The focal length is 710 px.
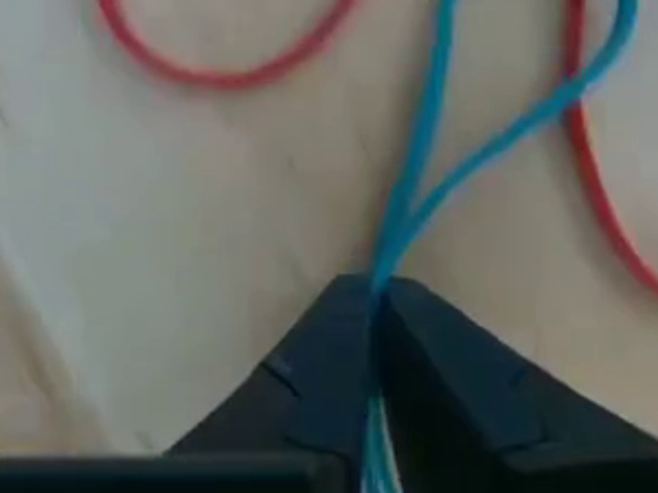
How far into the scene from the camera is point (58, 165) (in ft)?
0.34

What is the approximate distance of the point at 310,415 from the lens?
0.07 meters

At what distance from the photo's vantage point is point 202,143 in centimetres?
10.2

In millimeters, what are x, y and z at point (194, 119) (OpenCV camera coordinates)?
(-19, -18, 102)

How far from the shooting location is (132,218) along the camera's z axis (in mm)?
104

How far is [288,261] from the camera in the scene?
104 mm

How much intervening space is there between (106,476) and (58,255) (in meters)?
0.08

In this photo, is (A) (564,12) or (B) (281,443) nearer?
(B) (281,443)

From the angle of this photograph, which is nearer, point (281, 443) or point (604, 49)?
point (281, 443)

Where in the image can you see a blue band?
(542, 20)

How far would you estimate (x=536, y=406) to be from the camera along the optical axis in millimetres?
69

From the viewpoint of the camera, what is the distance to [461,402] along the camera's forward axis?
71 mm

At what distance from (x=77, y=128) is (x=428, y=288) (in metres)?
0.06

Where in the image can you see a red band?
(277, 62)

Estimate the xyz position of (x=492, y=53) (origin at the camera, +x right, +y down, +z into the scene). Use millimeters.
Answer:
(23, -27, 99)

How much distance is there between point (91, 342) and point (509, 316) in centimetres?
6.1

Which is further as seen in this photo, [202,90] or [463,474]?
[202,90]

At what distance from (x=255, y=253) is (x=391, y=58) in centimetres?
3.4

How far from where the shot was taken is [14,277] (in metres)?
0.11
